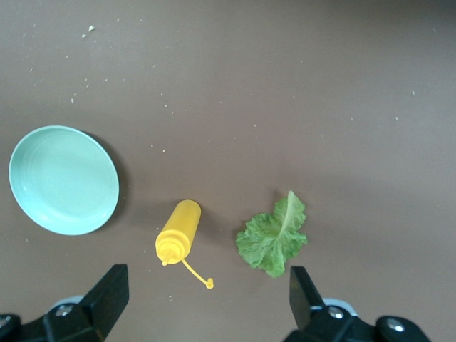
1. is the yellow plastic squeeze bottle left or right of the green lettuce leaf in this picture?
left
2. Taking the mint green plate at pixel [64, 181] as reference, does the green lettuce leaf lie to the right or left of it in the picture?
right
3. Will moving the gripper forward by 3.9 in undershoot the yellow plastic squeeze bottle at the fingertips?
Yes
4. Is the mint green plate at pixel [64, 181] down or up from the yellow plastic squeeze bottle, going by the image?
up
